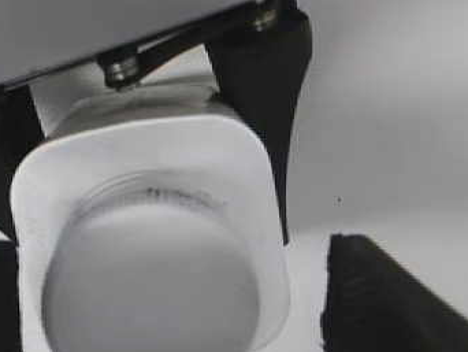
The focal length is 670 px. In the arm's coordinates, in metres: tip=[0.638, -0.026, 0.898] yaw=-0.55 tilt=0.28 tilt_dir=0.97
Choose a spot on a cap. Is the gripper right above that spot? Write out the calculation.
Cap: pixel (153, 318)
Spot straight below the gripper: (175, 289)
Error right in the picture ≈ -0.005 m
Error up in the picture ≈ -0.004 m
Picture right, in the arm's axes = (cos(yaw), sin(yaw)) = (cos(-0.55), sin(-0.55)) = (0.853, -0.523)
Picture up, in the arm's axes = (-sin(yaw), cos(yaw)) = (0.523, 0.853)
Move = error right × picture right + error up × picture up = -0.005 × (0.853, -0.523) + (-0.004) × (0.523, 0.853) = (-0.006, -0.001) m
Target = tip + move = (0.638, -0.026) + (-0.006, -0.001) = (0.632, -0.027) m
Distance to move = √((-0.006)² + (-0.001)²) = 0.006 m
Lined up (within 0.02 m)? 0.006 < 0.02, so yes
